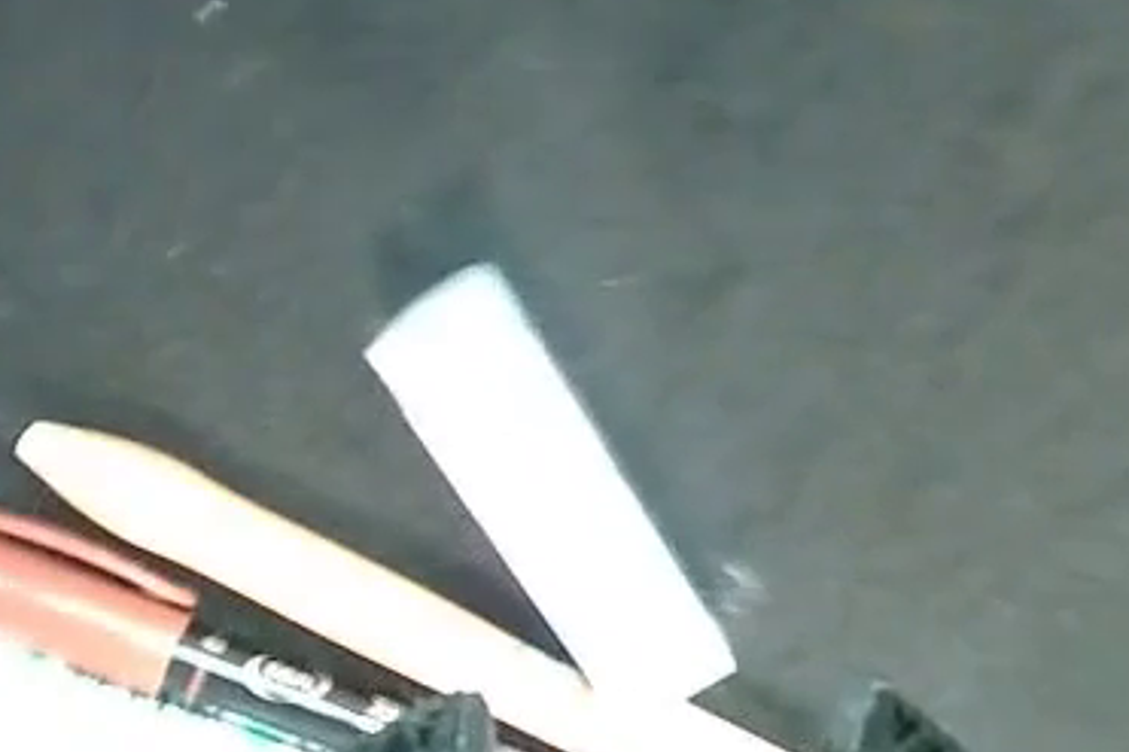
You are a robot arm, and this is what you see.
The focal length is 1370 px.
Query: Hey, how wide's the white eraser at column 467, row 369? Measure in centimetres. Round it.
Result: My estimate is 2cm.
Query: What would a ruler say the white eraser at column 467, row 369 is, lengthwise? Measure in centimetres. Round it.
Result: I make the white eraser at column 467, row 369 about 7cm.
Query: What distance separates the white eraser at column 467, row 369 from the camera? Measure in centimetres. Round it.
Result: About 18cm from the camera.
